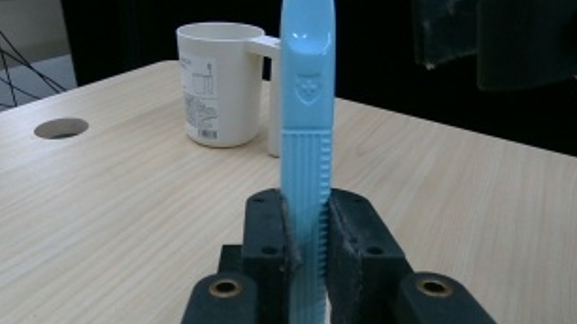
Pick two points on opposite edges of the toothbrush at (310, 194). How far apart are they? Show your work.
Physical size ~ 1.0 cm
Edge pixels: (281, 194), (330, 194)
Apparent size = 330 - 281 = 49 px
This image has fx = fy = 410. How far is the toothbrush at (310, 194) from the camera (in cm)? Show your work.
Depth = focal length * physical size / apparent size = 410 * 1.0 / 49 = 8.4 cm
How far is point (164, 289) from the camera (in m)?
0.23
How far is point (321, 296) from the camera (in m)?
0.09
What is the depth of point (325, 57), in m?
0.08
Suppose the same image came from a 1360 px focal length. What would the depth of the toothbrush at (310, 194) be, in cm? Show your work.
Depth = focal length * physical size / apparent size = 1360 * 1.0 / 49 = 27.8 cm
